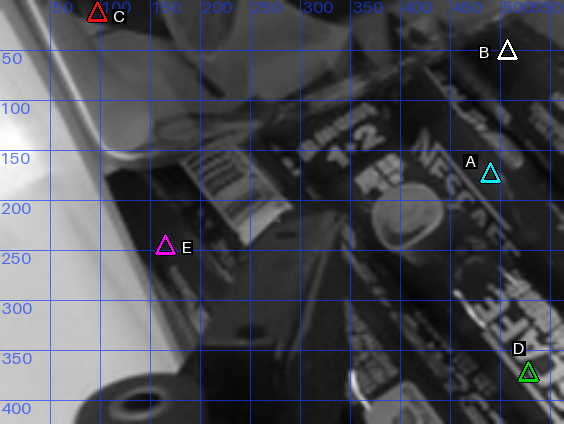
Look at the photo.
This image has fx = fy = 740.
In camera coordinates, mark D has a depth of 12.6 cm.
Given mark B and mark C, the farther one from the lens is mark B.
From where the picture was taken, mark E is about 14.5 cm away.
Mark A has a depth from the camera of 15.0 cm.
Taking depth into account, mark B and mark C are 9.7 cm apart.
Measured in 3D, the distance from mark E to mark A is 6.5 cm.
